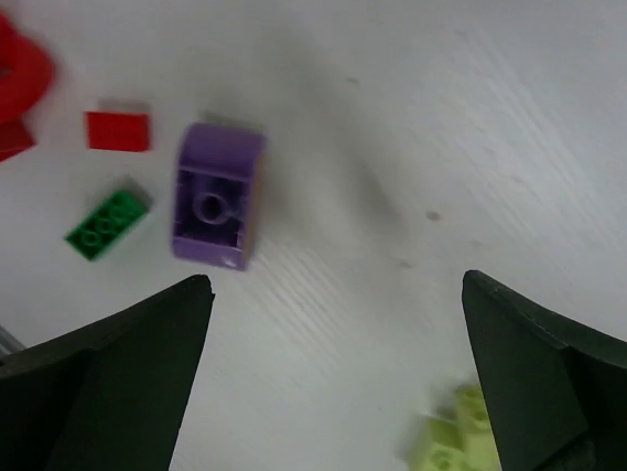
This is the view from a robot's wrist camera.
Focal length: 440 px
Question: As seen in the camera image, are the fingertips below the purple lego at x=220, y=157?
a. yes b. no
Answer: a. yes

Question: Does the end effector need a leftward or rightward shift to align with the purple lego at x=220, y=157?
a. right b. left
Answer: b. left

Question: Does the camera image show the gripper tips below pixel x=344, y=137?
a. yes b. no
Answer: a. yes

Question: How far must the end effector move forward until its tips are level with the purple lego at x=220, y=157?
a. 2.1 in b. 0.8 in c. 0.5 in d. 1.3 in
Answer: a. 2.1 in

